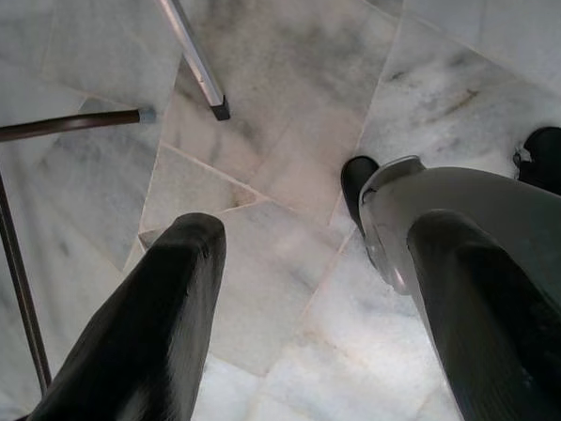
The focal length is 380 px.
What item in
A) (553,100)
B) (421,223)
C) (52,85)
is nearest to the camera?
(421,223)

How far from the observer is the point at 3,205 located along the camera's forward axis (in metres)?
0.557

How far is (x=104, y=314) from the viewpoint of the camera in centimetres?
6.2

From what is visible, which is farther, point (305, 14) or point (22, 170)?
point (22, 170)

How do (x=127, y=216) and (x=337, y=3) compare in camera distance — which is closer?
(x=337, y=3)

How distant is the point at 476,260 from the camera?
7.2 cm

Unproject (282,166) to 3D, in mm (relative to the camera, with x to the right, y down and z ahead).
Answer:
(4, -69, 611)

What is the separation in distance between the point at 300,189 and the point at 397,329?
0.941 ft

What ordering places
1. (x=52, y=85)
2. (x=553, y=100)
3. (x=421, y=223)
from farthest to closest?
1. (x=52, y=85)
2. (x=553, y=100)
3. (x=421, y=223)

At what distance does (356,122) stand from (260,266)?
11.06 inches

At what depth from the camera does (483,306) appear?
0.215 feet

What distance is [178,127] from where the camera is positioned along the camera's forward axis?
624 millimetres

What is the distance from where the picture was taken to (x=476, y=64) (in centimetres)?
54.8

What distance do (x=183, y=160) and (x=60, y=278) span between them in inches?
12.95

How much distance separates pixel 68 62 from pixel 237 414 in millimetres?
683

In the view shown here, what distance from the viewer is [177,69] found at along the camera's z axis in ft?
1.993

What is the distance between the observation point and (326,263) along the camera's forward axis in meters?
0.629

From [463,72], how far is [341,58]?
0.595 ft

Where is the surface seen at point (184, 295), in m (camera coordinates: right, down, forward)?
(-0.016, 0.015, 0.066)

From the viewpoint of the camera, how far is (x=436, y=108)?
567 mm

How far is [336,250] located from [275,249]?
0.101 meters

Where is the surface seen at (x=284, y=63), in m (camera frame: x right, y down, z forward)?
(0.007, -0.225, 0.584)
